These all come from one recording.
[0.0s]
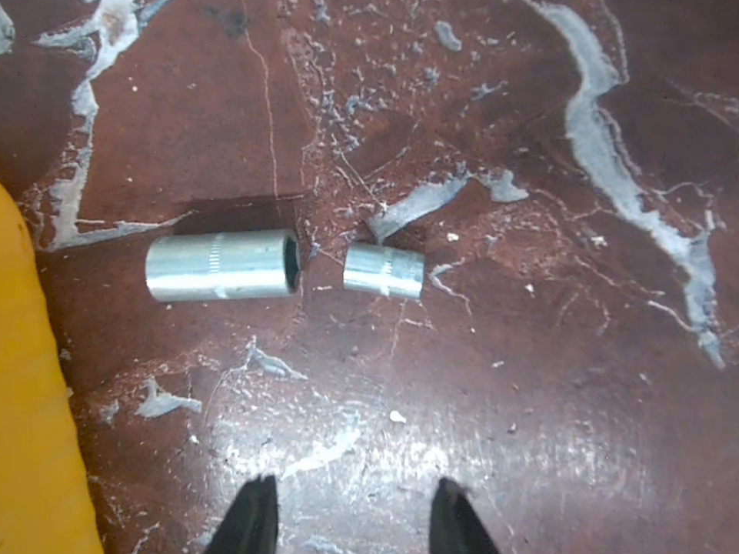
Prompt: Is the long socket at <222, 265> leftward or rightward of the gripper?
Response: Left

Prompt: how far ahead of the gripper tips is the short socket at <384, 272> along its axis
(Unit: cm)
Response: About 7.1 cm

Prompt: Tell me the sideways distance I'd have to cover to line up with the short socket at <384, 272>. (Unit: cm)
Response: Right by 1.0 cm

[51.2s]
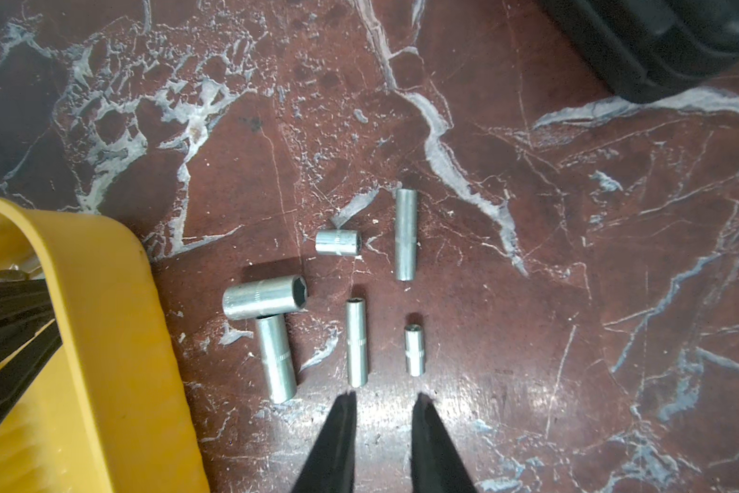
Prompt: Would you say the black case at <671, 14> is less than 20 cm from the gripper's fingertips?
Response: Yep

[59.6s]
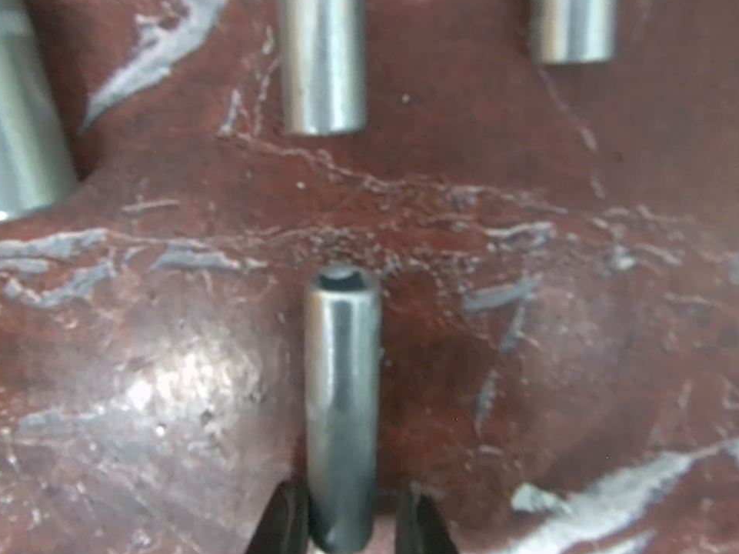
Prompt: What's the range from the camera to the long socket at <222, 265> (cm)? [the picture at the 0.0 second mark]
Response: About 16.1 cm

